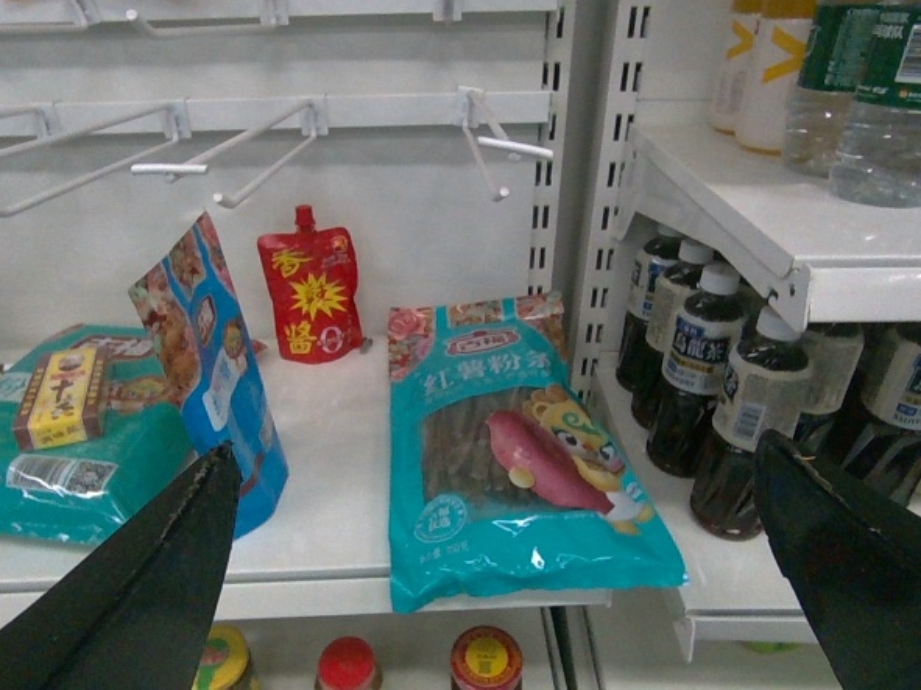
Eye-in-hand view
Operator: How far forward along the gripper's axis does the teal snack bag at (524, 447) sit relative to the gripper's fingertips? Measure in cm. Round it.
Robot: 31 cm
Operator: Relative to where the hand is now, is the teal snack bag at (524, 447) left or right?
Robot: right
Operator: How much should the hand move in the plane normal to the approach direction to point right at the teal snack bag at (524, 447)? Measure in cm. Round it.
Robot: right 7 cm, down 27 cm
